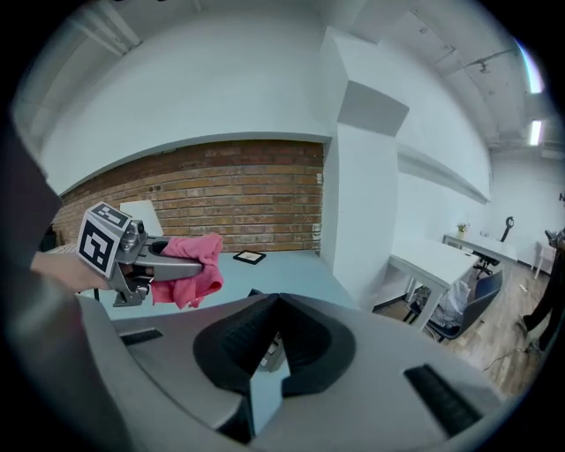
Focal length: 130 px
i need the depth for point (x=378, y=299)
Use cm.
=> Around 99.9 centimetres.
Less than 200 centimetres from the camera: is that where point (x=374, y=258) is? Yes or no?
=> Yes
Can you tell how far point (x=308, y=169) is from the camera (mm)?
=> Estimated at 738 millimetres.
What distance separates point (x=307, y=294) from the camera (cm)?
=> Approximately 44.1 centimetres.
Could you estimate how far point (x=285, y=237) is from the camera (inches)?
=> Close to 31.6 inches.
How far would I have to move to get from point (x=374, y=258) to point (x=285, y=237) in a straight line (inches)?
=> About 21.6 inches apart.
